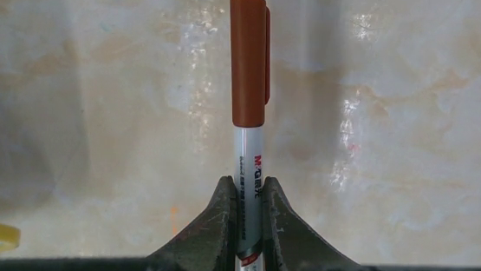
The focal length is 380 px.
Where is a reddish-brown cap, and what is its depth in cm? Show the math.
Pixel: (249, 11)
Endpoints: (231, 59), (268, 59)
Span in pixels = 268 - 231 = 37 px
True span ≈ 1.2 cm
Depth = focal length · true span / span in pixels = 380 · 1.2 / 37 = 12.3 cm
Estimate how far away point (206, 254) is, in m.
0.076
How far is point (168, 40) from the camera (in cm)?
15.8
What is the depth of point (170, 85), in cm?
16.4
